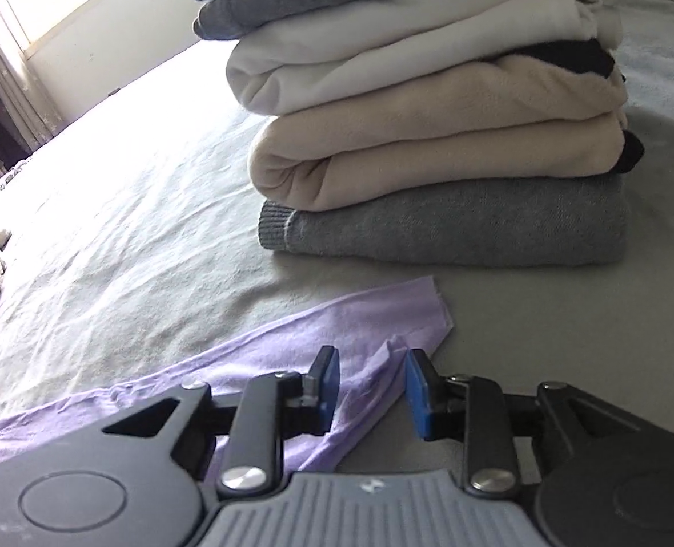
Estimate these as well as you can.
Seen from the camera, the spot at pixel 369,448 lies at a depth of 6.2 inches.
Seen from the camera, the spot at pixel 546,192 lies at a depth of 6.3 inches.
Seen from the camera, the spot at pixel 123,53 lies at a depth of 76.4 inches.
Seen from the camera, the spot at pixel 454,41 lies at a depth of 5.5 inches.
Seen from the camera, the spot at pixel 327,540 lies at a depth of 1.9 inches.
Seen from the camera, the spot at pixel 187,412 lies at a depth of 3.0 inches.
By my estimate, the spot at pixel 280,36 is 6.9 inches from the camera.
